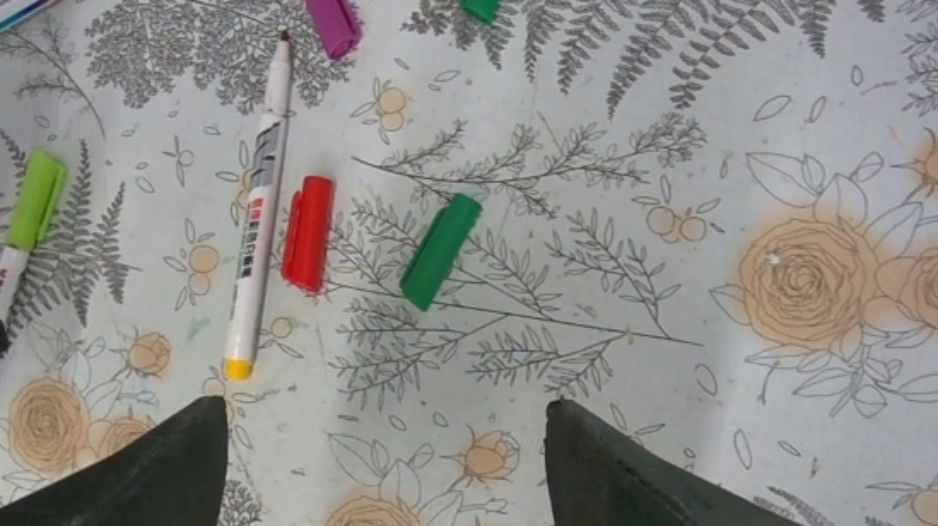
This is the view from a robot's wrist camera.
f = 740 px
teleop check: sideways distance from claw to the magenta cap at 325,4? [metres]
left 0.024
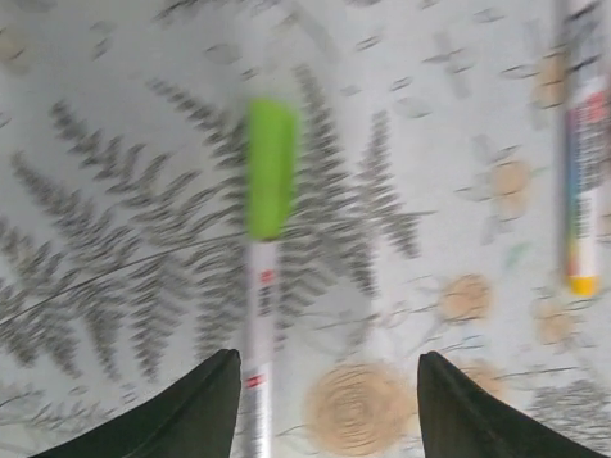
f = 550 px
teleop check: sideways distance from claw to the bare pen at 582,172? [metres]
right 0.086
